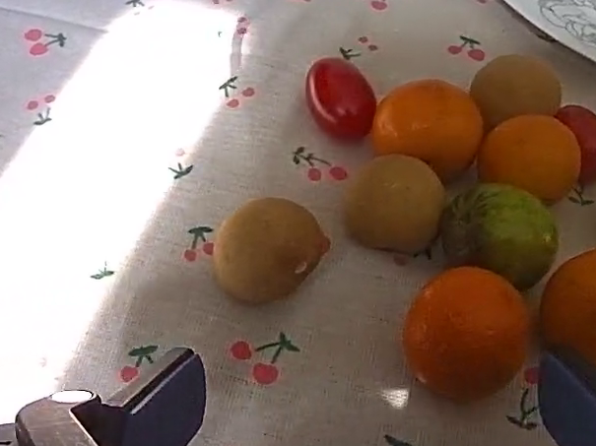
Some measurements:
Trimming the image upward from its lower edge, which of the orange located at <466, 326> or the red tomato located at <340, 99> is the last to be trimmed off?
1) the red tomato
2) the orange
1) the red tomato
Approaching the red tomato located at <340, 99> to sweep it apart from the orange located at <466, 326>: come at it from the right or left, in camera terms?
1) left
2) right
2) right
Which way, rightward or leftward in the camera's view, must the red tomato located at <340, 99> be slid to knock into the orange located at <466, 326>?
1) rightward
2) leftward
1) rightward
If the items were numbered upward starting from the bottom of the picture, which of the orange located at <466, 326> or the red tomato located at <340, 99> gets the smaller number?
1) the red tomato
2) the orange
2) the orange
